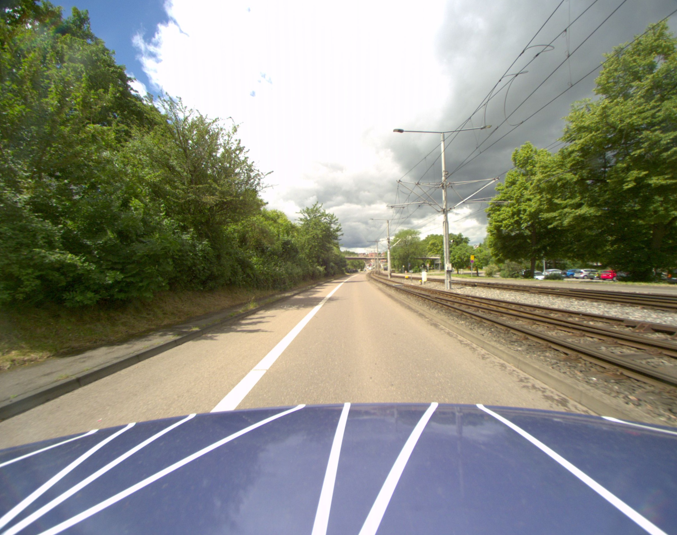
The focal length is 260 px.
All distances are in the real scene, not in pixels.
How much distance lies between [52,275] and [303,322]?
590 centimetres

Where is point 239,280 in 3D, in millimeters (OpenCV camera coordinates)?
(-5297, 721, 14104)

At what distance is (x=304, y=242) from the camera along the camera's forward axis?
35.4 meters

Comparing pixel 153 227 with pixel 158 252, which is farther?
pixel 153 227

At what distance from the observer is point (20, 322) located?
18.1ft

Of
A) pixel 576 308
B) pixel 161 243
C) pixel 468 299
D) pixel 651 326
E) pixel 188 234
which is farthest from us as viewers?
pixel 468 299

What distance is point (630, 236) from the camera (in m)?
18.7

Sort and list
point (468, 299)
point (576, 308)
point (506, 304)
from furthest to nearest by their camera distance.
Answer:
point (468, 299) > point (506, 304) > point (576, 308)

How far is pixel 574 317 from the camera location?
6.77 meters

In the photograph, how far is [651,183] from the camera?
1249 cm

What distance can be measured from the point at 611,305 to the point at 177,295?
51.4 ft

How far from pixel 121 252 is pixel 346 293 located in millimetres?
14394

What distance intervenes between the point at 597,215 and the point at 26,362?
24.2 m

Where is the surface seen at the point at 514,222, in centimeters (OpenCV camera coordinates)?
(1691, -427, 2422)

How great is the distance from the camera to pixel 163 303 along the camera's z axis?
911 cm

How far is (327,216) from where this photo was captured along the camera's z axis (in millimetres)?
37074

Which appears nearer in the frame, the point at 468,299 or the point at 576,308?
the point at 576,308

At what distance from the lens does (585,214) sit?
15.0 meters

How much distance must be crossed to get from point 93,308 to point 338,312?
24.0 feet

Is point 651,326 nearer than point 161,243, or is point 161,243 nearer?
point 651,326

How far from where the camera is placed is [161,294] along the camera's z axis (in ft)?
26.6

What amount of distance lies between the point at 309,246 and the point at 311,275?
13.4ft

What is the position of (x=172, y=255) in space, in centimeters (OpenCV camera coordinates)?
(-518, -37, 831)
